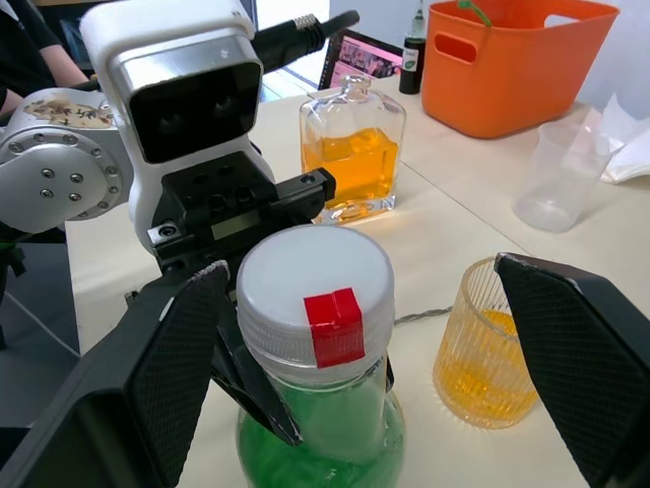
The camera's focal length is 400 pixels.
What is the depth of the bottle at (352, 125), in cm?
39.4
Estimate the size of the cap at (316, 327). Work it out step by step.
True size ≈ 3.8 cm
Edge pixels: (313, 225), (318, 383)
Size in pixels = sqrt((318 - 313)^2 + (383 - 225)^2) = 158 px
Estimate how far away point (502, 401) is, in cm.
23.9
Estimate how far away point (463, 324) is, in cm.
23.2
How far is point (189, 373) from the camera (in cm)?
7.4
